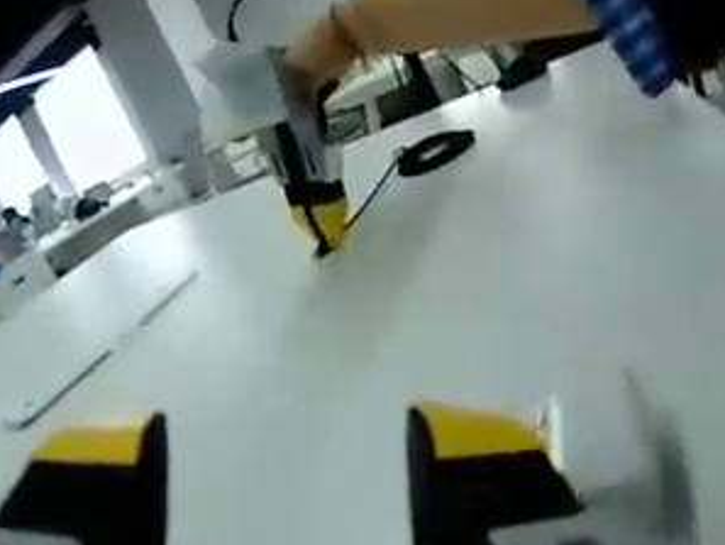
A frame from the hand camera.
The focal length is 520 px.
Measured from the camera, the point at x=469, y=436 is 100 mm away.
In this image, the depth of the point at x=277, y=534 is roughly 198 mm.
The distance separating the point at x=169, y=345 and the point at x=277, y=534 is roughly 284 mm.
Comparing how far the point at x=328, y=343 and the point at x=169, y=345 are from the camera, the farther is the point at x=169, y=345.
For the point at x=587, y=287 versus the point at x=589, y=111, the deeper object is the point at x=589, y=111.
